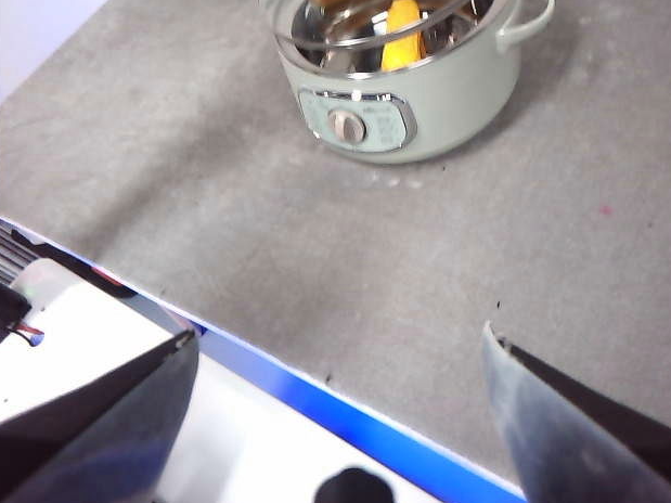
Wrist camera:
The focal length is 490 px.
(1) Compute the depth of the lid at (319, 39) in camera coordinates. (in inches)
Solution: 21.2 in.
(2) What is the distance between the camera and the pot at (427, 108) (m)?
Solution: 0.440 m.
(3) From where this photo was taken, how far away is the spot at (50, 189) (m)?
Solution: 0.679 m.
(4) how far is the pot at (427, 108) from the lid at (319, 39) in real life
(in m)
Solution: 0.176 m.
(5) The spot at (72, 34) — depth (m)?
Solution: 0.895 m.
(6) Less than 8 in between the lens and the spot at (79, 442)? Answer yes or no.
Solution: Yes.
